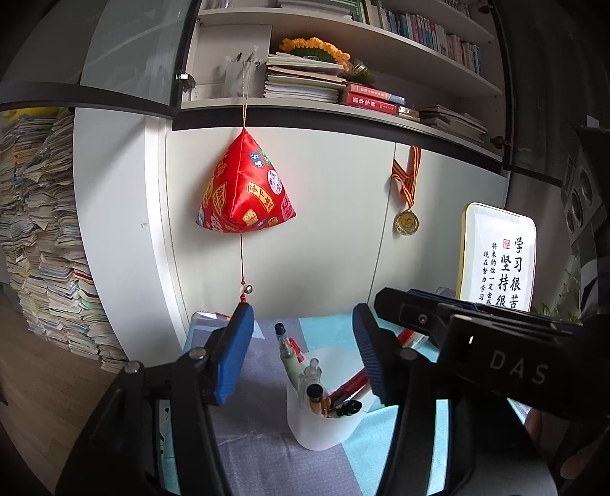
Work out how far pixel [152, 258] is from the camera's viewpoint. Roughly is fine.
43 centimetres
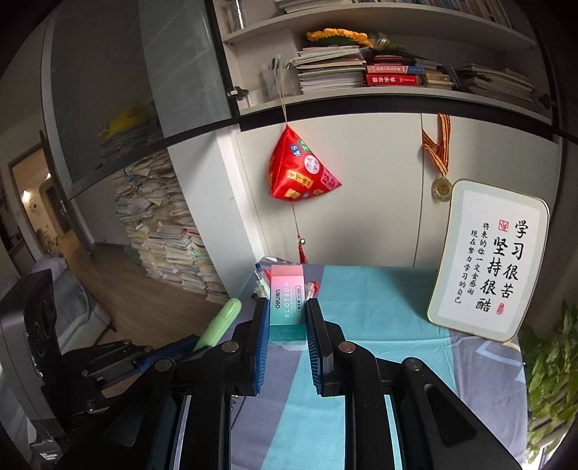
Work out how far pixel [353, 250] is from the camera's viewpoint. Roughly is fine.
69 centimetres
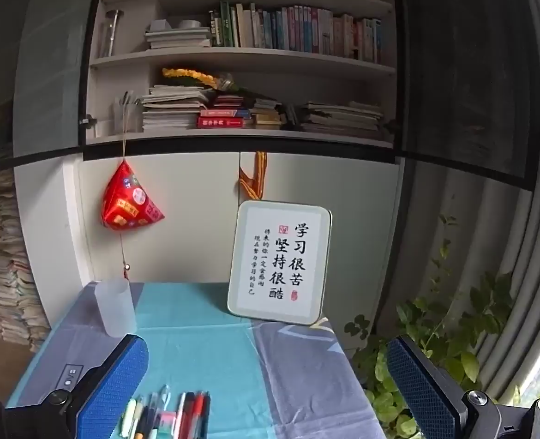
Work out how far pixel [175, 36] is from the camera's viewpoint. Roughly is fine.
71 centimetres
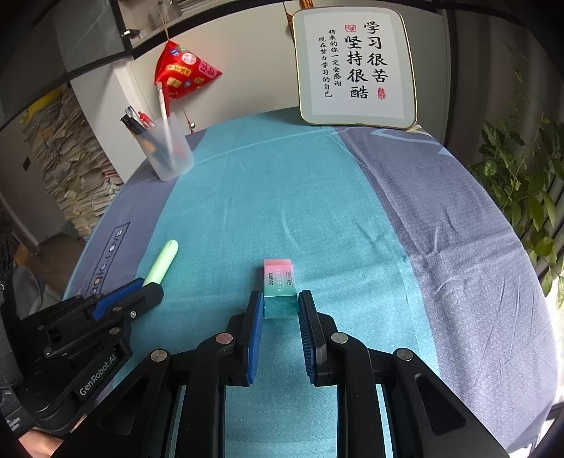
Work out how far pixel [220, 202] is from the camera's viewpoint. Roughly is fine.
23 centimetres
